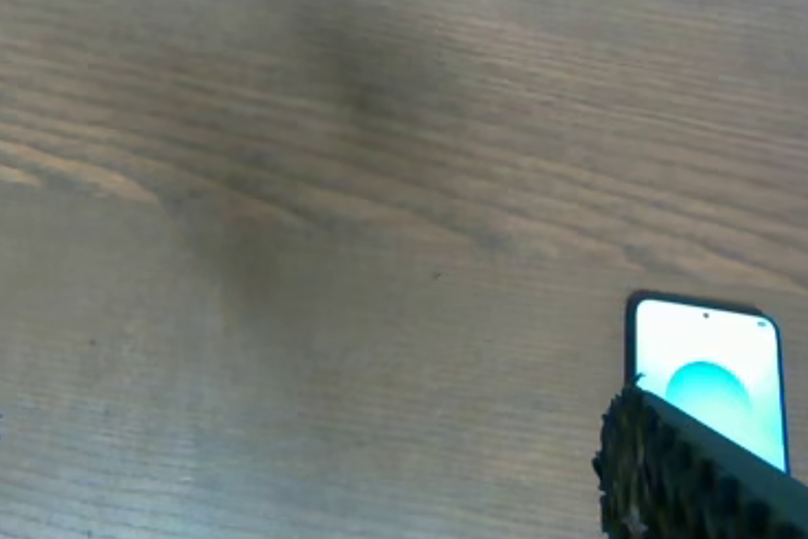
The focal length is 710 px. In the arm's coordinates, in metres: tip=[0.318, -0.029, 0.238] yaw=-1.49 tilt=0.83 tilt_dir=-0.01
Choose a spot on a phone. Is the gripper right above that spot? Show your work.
Phone: pixel (703, 356)
Where the gripper would land: (246, 441)
Error right in the image ≈ 0.224 m
Error up in the image ≈ 0.040 m
Image right, in the arm's axes = (cos(yaw), sin(yaw)) = (cos(-1.49), sin(-1.49)) = (0.081, -0.997)
Image up, in the arm's axes = (-sin(yaw), cos(yaw)) = (0.997, 0.081)
Move = error right × image right + error up × image up = 0.224 × (0.081, -0.997) + 0.040 × (0.997, 0.081) = (0.058, -0.220) m
New position = tip + move = (0.318, -0.029) + (0.058, -0.220) = (0.376, -0.249) m
Length of the move = √(0.058² + (-0.220)²) = 0.228 m
Lined up (within 0.02 m)? 0.228 ≥ 0.02, so no
